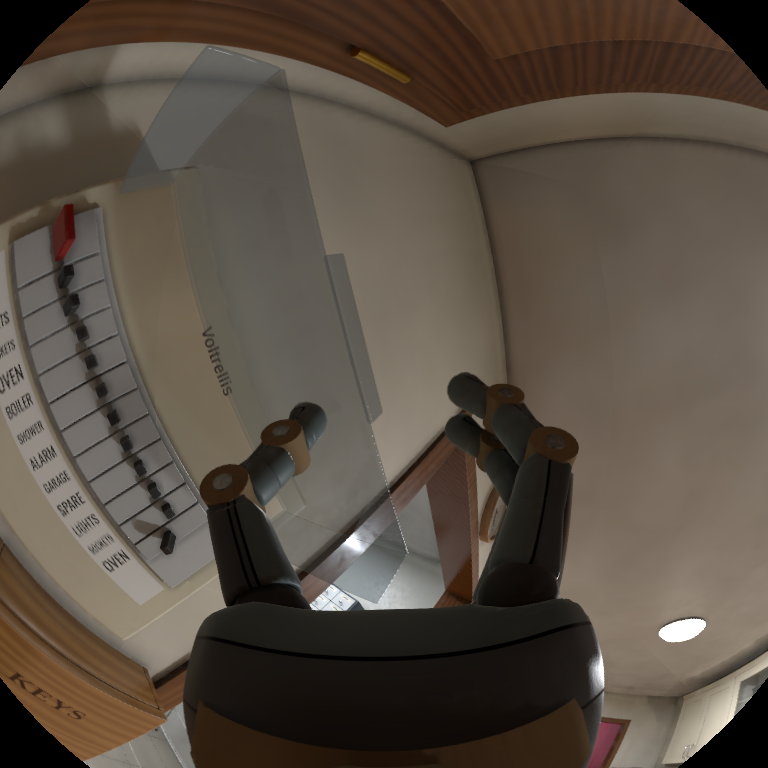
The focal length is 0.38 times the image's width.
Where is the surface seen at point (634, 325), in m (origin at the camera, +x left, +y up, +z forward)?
(-0.715, 0.167, 0.603)

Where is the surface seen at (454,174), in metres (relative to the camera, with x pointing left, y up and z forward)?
(-0.184, 0.548, 0.610)

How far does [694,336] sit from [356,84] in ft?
3.261

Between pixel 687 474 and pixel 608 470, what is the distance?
1.094 feet

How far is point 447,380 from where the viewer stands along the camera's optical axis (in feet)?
1.994

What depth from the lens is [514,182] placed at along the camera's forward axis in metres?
0.649

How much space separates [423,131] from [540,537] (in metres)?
0.733

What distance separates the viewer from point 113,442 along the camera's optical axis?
12.2cm

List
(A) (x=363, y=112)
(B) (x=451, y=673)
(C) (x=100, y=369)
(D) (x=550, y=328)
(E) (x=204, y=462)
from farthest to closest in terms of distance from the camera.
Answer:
(D) (x=550, y=328) → (A) (x=363, y=112) → (E) (x=204, y=462) → (C) (x=100, y=369) → (B) (x=451, y=673)

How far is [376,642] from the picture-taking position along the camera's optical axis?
2.8 centimetres

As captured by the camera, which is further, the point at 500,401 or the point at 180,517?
the point at 180,517

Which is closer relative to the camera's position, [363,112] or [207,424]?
[207,424]

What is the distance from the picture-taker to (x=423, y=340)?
1.729 ft

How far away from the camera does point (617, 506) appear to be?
81.4 centimetres

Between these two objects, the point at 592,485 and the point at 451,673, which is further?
the point at 592,485

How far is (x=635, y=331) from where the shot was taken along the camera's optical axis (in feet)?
1.992

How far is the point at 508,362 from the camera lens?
0.925 m

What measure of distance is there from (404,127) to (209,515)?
2.280 ft

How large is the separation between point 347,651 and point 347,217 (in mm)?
435

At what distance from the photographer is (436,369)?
56.9 cm

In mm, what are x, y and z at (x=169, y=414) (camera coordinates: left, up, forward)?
(147, -21, 161)

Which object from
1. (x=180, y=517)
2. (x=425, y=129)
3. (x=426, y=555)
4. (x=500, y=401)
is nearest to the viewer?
(x=500, y=401)

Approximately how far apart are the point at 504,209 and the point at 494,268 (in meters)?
0.193
